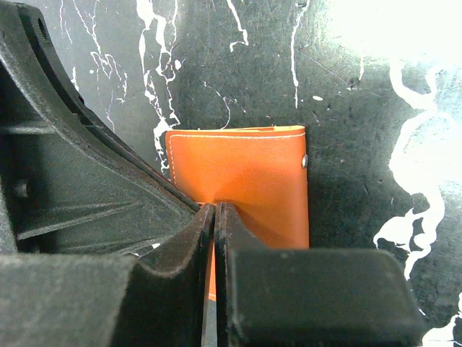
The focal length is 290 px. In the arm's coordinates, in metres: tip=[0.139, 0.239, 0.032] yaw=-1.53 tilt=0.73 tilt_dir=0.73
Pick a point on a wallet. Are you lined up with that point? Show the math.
Wallet: at (250, 169)
Spot straight below the gripper: (216, 207)
Gap right in the picture ≈ 0.017 m
Gap up in the picture ≈ 0.022 m
Picture right, in the arm's axes = (cos(yaw), sin(yaw)) = (cos(-1.53), sin(-1.53)) = (0.041, -0.999)
Picture up, in the arm's axes = (-sin(yaw), cos(yaw)) = (0.999, 0.041)
Move = gap right × picture right + gap up × picture up = 0.017 × (0.041, -0.999) + 0.022 × (0.999, 0.041) = (0.023, -0.016) m
Goal = tip + move = (0.139, 0.239) + (0.023, -0.016) = (0.162, 0.223) m
Length of the move = √(0.023² + (-0.016)²) = 0.028 m
Lined up (within 0.02 m)? 0.028 ≥ 0.02, so no
